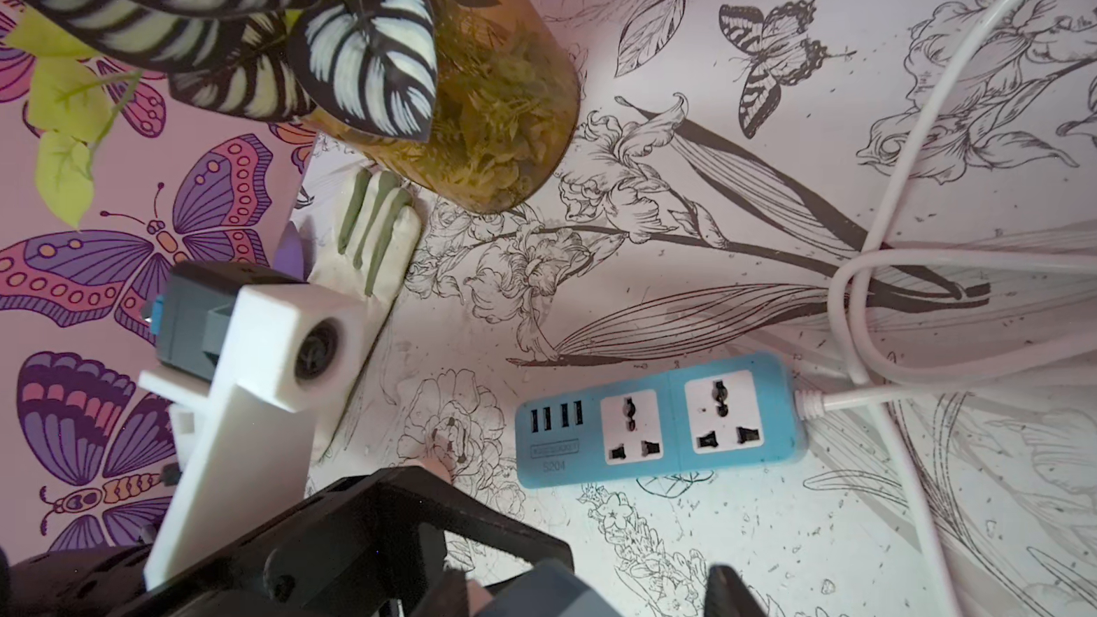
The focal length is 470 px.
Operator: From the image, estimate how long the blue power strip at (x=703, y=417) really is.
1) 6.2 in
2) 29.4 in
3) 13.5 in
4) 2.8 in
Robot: 1) 6.2 in
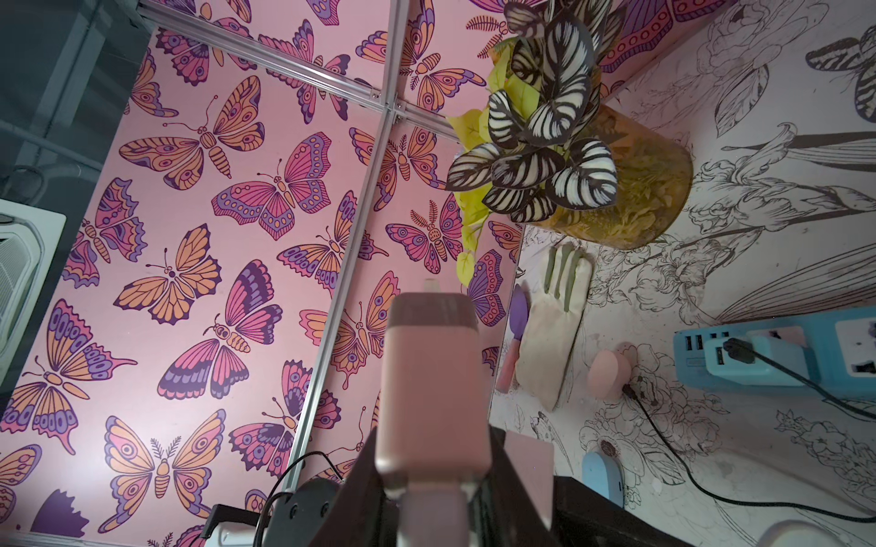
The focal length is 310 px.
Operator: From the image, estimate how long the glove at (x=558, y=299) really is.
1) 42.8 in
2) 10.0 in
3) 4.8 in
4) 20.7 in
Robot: 2) 10.0 in
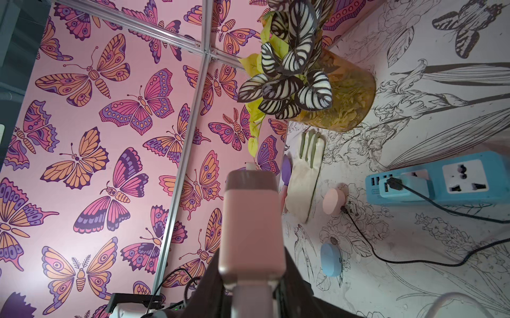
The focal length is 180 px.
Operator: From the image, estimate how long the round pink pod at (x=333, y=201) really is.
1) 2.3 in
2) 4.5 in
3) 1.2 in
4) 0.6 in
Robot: 1) 2.3 in
